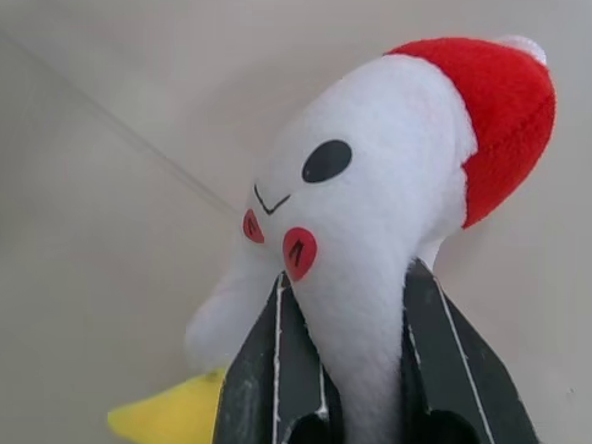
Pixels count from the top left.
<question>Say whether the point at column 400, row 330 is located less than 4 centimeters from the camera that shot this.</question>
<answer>no</answer>
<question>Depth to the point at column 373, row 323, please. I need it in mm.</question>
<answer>about 66 millimeters</answer>
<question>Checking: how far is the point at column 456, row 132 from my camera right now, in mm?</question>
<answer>about 93 millimeters</answer>
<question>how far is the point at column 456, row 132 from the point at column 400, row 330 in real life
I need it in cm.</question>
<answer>about 4.5 centimeters</answer>
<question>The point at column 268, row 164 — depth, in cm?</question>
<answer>about 9.4 centimeters</answer>
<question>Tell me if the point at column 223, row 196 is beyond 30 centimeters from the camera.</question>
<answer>no</answer>
